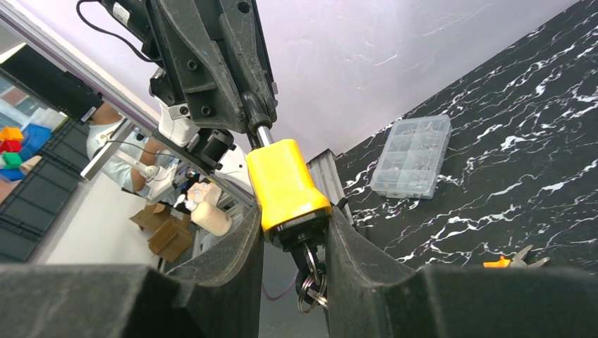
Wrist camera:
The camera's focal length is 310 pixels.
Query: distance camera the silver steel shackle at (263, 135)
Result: approx. 142 millimeters
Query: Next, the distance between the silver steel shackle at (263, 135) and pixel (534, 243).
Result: approx. 516 millimeters
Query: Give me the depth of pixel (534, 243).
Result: approx. 468 millimeters
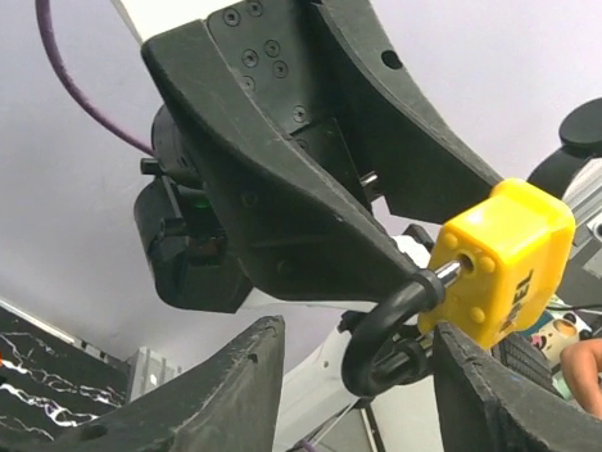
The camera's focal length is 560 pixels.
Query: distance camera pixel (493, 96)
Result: approx. 723 millimeters
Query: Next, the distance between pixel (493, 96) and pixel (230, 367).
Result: approx. 704 millimeters
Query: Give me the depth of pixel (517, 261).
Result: approx. 144 millimeters
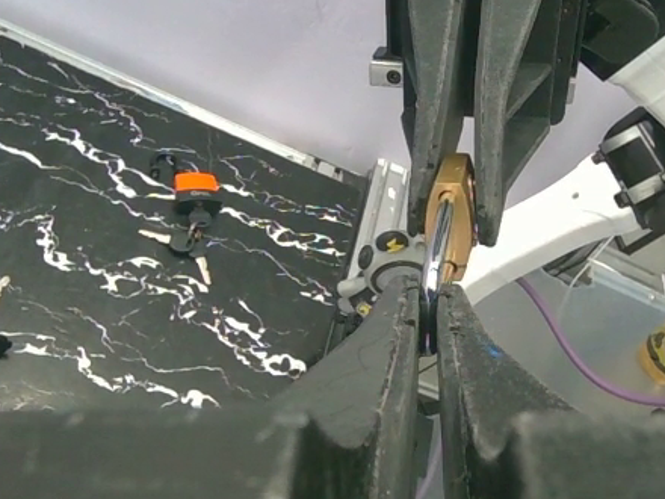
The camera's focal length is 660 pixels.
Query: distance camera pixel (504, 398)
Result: approx. 79 millimeters
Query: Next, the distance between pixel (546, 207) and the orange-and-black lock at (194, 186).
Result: approx. 382 millimeters
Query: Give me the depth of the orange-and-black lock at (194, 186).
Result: approx. 731 millimeters
